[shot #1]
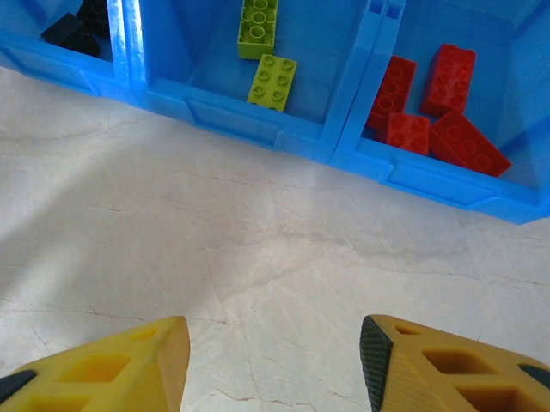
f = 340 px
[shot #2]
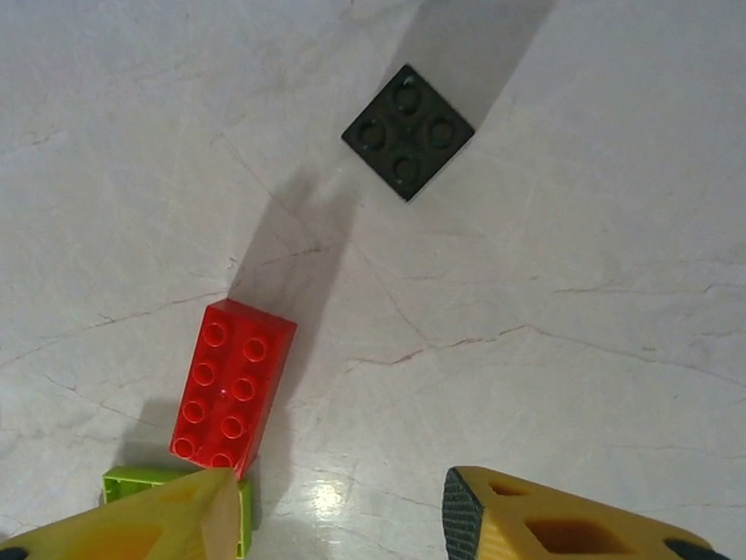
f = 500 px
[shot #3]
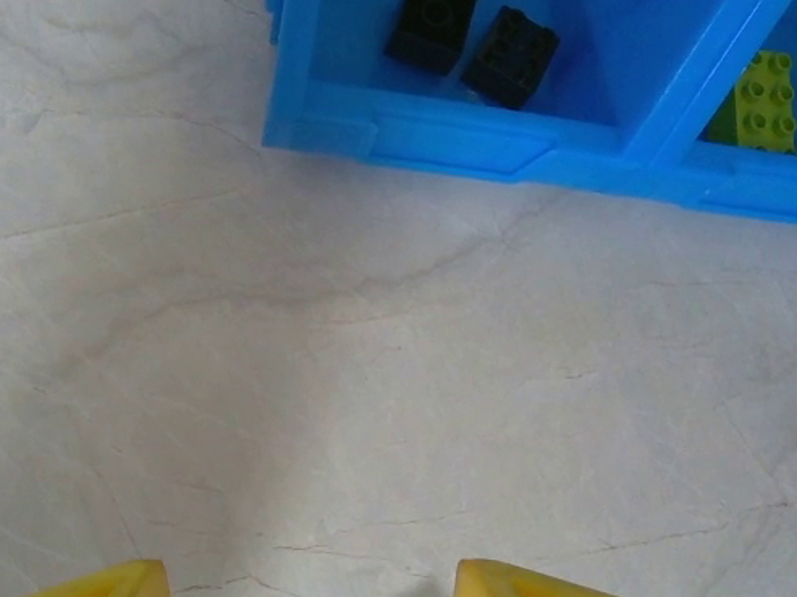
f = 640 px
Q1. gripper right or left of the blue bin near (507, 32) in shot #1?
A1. left

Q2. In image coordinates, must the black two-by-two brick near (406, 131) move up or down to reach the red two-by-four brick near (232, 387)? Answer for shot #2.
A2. down

